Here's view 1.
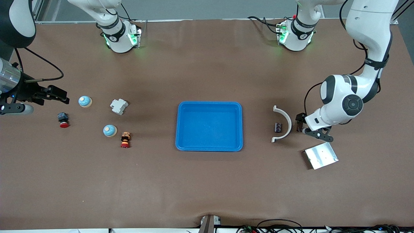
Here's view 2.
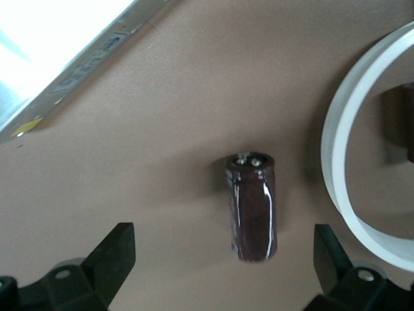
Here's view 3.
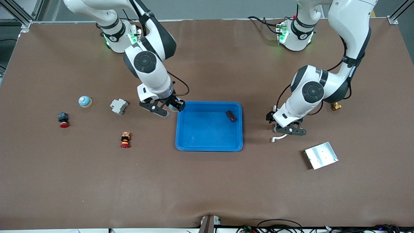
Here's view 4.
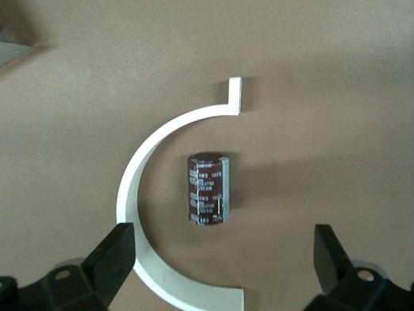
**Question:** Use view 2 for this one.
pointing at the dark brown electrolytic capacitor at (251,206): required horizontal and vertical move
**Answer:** 1.5 cm to the right and 1.4 cm up, roughly.

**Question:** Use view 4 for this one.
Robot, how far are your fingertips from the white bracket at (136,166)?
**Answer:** The white bracket at (136,166) is 8.5 cm away.

